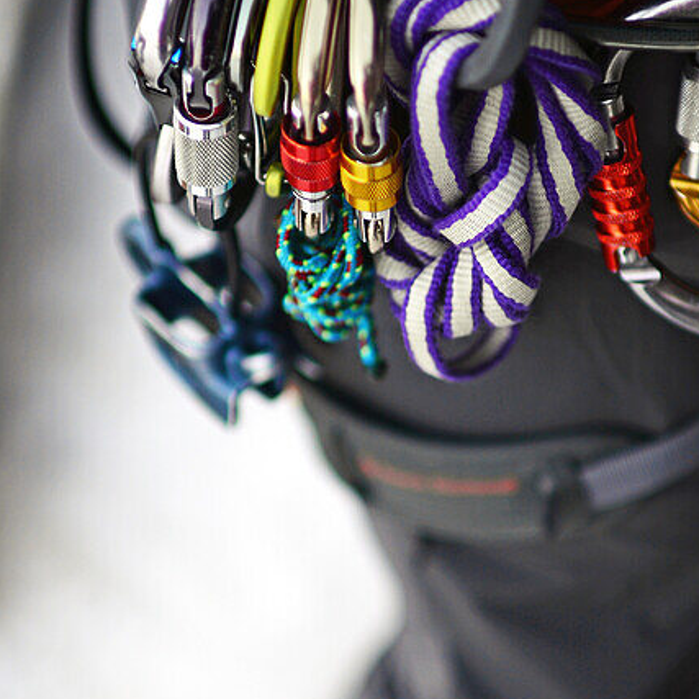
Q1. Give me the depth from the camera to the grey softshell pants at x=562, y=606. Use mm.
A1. Maybe 973 mm.

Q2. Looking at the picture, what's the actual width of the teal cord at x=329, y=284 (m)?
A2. It's about 0.037 m across.

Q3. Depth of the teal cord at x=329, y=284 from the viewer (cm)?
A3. Roughly 77.9 cm from the viewpoint.

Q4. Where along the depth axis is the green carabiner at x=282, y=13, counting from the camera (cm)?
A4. Its depth is about 69.6 cm.

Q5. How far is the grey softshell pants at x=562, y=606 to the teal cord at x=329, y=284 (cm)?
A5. Just about 25.7 cm.

